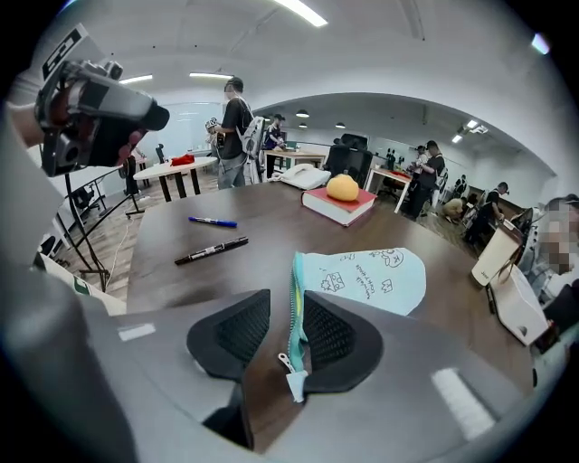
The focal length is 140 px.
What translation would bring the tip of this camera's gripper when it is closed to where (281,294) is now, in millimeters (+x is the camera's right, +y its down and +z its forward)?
(-3, 44, 75)

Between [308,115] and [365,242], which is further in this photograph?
[308,115]

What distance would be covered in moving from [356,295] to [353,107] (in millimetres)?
5824

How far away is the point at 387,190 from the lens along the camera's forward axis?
3.50m

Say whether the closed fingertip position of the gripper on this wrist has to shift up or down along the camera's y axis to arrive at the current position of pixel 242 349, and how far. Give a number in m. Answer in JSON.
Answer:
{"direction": "down", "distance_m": 0.029}

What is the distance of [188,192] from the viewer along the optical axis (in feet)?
8.42

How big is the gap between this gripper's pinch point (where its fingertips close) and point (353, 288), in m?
0.10

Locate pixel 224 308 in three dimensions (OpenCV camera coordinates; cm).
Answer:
(-3.7, 4.8, 6.8)

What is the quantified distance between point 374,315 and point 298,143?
3719 mm

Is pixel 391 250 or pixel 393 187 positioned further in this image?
pixel 393 187

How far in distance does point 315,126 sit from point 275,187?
5.42 meters

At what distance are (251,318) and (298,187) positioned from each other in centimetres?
58.0

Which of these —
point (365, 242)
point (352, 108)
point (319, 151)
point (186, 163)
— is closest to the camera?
point (365, 242)

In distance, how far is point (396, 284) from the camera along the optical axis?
0.14m

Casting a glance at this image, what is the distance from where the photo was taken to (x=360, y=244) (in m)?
0.29

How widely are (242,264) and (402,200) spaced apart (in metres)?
3.07

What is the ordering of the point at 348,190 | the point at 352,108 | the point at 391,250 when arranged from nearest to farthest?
the point at 391,250 < the point at 348,190 < the point at 352,108

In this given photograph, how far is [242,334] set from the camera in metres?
0.07

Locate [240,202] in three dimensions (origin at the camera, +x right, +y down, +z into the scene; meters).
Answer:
(-0.159, -0.080, 0.430)

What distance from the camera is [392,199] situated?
3.29 metres

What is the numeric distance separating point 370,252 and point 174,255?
0.34m

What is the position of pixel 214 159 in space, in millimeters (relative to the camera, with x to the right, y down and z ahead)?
(-781, -709, 1256)

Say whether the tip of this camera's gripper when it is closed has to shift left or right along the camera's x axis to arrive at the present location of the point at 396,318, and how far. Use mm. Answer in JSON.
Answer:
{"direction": "right", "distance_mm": 66}

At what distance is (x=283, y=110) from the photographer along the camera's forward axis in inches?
175.96

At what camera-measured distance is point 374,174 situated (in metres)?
2.55

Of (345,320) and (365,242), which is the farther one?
(365,242)

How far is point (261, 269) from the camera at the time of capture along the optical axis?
216mm
